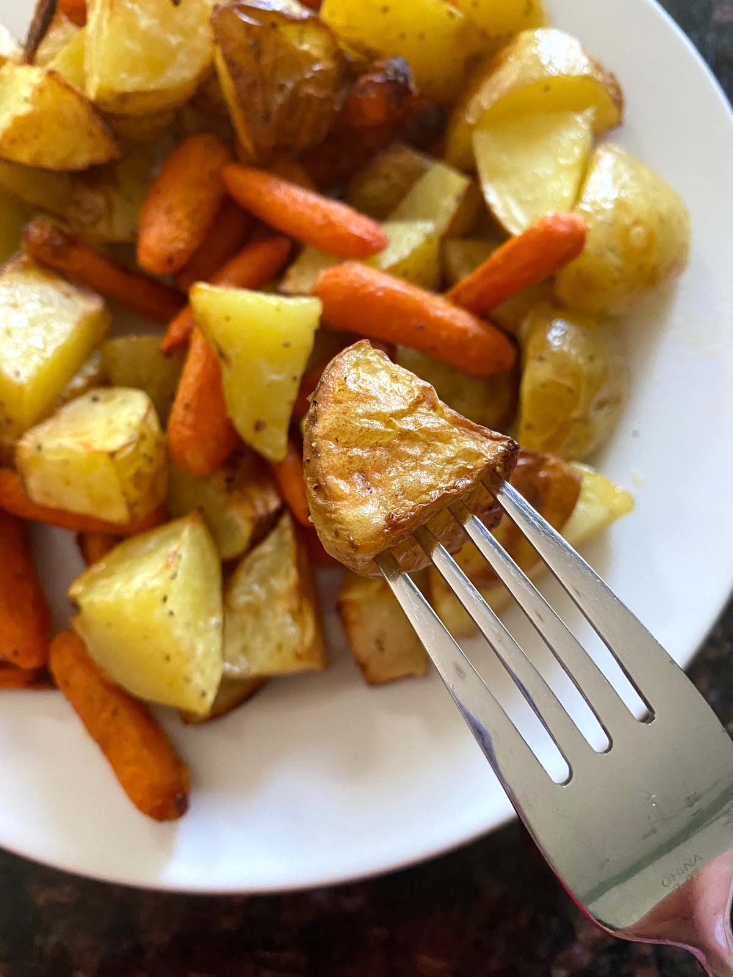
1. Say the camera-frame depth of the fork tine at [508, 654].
It's 163 mm away.
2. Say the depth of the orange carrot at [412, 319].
It's 236 mm away.
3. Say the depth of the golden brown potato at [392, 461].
It's 165 mm away.
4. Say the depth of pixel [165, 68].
It's 235 mm away.
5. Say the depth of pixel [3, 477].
It's 243 mm away.
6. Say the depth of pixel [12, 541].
It's 249 mm away.
